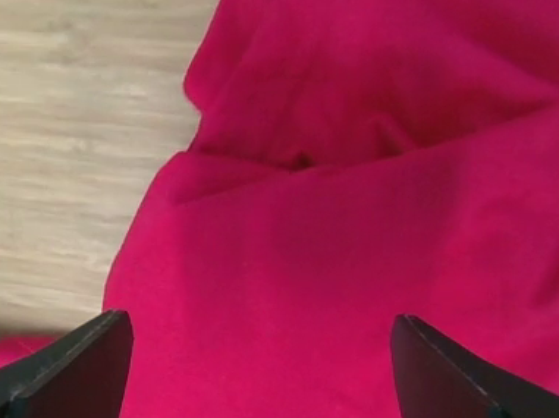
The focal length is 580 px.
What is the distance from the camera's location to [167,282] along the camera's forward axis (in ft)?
0.709

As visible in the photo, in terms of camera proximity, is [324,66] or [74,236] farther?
[74,236]

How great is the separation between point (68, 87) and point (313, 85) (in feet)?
0.330

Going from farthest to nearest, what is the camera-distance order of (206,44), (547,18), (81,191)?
(81,191), (206,44), (547,18)

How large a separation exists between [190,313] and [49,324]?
0.085 metres

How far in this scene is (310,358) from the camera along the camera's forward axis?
8.59 inches

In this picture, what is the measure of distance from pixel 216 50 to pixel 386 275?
101 mm

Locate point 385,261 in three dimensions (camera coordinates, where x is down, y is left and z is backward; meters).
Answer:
(0.019, -0.038, -0.205)

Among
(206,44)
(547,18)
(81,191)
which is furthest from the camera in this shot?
(81,191)

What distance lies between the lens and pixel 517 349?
0.199 meters

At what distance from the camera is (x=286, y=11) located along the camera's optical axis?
0.198 meters

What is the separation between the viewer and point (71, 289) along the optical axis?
0.254m

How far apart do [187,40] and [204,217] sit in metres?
0.067

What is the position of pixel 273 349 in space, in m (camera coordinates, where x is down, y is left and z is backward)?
(0.055, 0.002, -0.219)

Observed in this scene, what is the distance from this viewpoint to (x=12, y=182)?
248mm

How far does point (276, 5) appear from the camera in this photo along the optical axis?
19.7cm

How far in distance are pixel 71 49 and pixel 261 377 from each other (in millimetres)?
150

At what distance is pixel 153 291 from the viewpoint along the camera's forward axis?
218 mm

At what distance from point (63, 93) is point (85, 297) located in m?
0.088

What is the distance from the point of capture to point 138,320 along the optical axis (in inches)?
8.73

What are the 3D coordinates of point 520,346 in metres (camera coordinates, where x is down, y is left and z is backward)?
(0.048, -0.084, -0.199)
